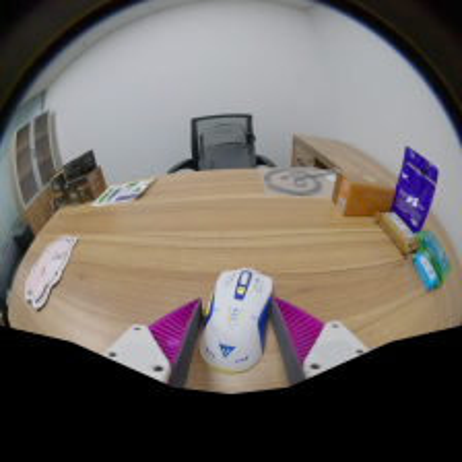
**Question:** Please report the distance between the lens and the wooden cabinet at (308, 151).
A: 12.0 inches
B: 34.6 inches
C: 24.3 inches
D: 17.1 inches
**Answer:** B

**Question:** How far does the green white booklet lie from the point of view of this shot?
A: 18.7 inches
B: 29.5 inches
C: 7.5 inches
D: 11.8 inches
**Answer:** A

